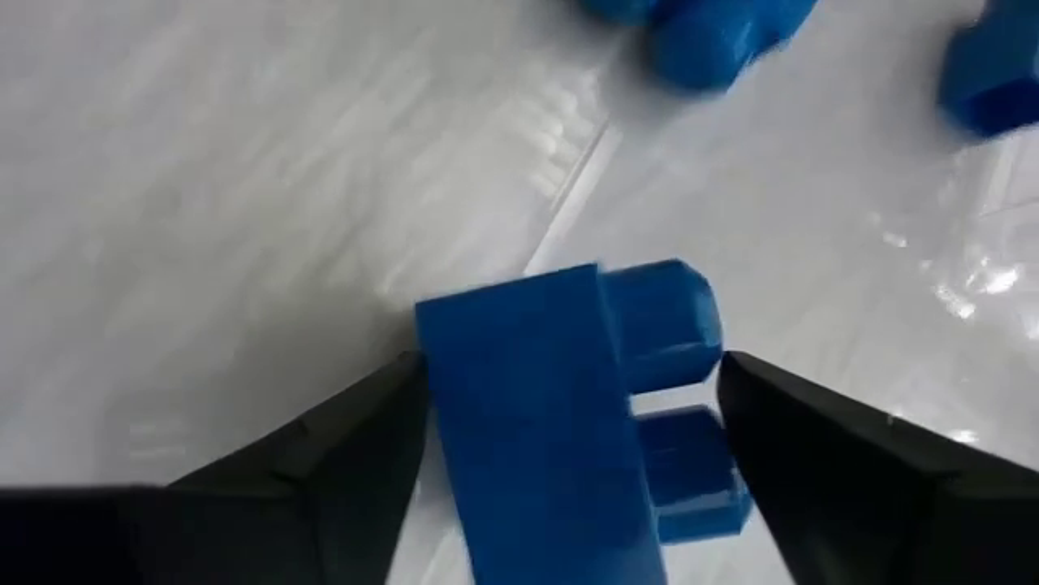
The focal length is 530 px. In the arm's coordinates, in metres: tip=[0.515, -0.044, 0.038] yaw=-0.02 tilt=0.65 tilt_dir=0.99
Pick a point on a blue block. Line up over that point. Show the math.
Blue block: pixel (559, 413)
Where the gripper would land: (568, 382)
Gap right in the picture ≈ -0.005 m
Gap up in the picture ≈ -0.006 m
Picture right, in the arm's axes = (cos(yaw), sin(yaw)) = (cos(-0.02), sin(-0.02)) = (1.000, -0.020)
Picture up, in the arm's axes = (-sin(yaw), cos(yaw)) = (0.020, 1.000)
Move = gap right · picture right + gap up · picture up = -0.005 · (1.000, -0.020) + (-0.006) · (0.020, 1.000) = (-0.005, -0.006) m
Target = tip + move = (0.515, -0.044) + (-0.005, -0.006) = (0.510, -0.050) m
Length of the move = √((-0.005)² + (-0.006)²) = 0.008 m
Lined up to begin with (within 0.02 m)? 0.008 < 0.02, so yes
